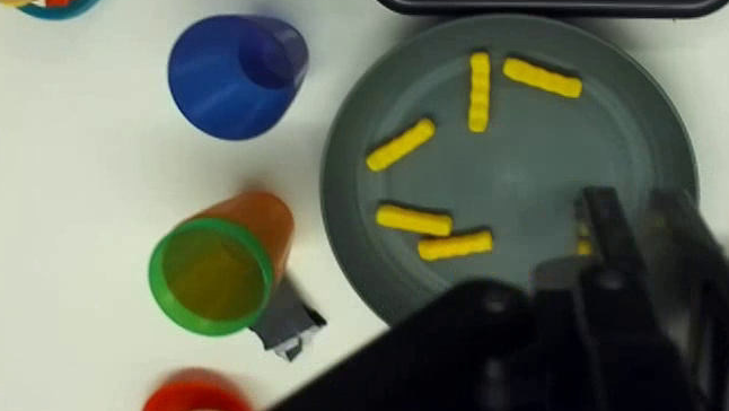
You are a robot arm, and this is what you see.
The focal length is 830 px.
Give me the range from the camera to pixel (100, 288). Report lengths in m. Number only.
0.688

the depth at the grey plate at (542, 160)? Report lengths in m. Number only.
0.560

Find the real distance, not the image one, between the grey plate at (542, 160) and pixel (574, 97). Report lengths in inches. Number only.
2.1

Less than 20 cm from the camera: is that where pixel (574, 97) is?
No.

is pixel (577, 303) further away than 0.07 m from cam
Yes.

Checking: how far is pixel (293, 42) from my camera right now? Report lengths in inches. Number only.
21.3

